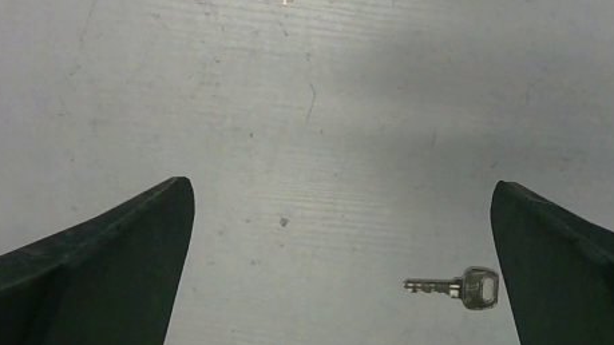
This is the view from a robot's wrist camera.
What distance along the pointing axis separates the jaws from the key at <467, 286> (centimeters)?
Approx. 4.0 centimeters.
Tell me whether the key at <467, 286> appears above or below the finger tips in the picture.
Below.
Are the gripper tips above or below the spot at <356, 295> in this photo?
Above.
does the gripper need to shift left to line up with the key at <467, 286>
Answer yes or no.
No.
